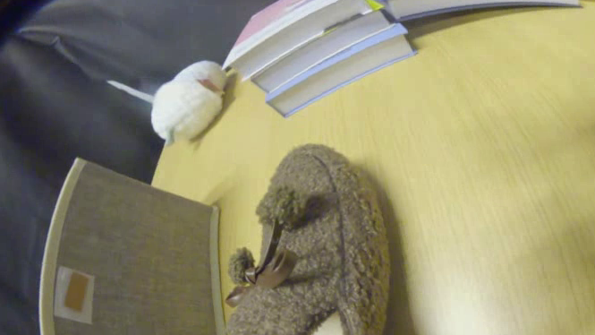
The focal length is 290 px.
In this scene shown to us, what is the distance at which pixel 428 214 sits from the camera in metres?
0.157

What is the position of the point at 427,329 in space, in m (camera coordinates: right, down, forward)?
(0.066, 0.096, 0.120)

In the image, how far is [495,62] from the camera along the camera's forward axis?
7.54 inches

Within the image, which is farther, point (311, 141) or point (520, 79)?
point (311, 141)

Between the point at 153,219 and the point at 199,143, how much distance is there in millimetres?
214

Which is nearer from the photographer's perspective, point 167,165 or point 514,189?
point 514,189

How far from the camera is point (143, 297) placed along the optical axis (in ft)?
0.673

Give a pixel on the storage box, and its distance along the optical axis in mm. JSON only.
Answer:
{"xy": [141, 309], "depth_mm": 196}

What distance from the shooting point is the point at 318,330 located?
15.7 centimetres

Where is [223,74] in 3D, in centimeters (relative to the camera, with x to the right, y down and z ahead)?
(-15.1, -21.1, 53.6)

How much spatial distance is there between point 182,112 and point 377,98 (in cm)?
31.9

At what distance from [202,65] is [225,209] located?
370mm

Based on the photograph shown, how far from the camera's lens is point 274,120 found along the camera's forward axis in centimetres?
31.9

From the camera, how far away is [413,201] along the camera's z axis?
167 millimetres

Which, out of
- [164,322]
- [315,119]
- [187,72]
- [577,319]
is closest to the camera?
[577,319]

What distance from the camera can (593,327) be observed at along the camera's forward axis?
6.4 cm

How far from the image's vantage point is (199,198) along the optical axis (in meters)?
0.343

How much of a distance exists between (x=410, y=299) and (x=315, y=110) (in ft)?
0.687
